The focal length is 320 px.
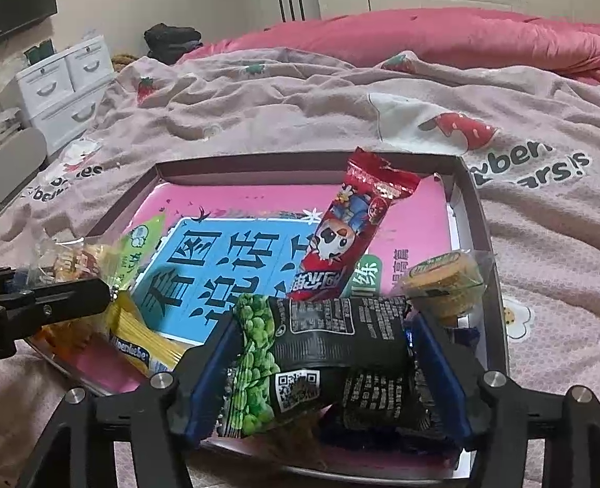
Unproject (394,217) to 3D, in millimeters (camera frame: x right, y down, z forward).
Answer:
(68, -19, 224)

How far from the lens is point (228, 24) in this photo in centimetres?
250.9

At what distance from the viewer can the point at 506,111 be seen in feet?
0.980

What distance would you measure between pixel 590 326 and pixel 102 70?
5.916 feet

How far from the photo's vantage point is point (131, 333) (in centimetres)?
14.9

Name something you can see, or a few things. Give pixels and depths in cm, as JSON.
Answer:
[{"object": "red snack bar", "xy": [361, 228], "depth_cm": 14.4}, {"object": "small round cake", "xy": [444, 280], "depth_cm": 11.4}, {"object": "pink quilt", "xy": [491, 35], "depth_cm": 46.6}]

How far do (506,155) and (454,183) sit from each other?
2.65 inches

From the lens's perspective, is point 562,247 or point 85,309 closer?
point 85,309

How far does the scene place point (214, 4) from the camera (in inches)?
88.25

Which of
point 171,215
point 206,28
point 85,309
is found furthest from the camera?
point 206,28

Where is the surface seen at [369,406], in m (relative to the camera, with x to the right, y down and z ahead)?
(0.023, 0.058, 0.101)

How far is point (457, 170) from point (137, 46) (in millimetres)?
2285

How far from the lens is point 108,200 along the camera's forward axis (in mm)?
318

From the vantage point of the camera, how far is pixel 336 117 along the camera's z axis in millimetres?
356

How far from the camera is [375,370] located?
4.01 inches

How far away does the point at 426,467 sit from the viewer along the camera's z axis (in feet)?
0.316

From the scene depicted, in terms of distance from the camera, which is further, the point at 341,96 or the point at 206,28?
the point at 206,28

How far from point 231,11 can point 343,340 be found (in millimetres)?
3402
